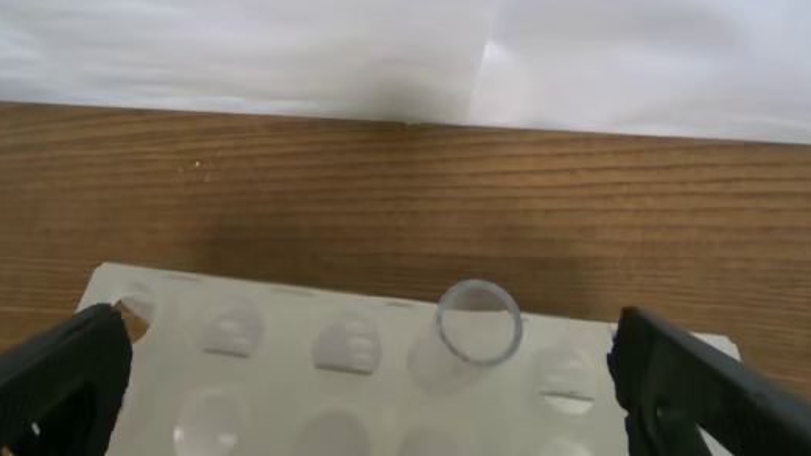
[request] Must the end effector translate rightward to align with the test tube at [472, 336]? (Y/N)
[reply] Y
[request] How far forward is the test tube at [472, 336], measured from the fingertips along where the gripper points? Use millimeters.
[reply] I'd say 28 mm.
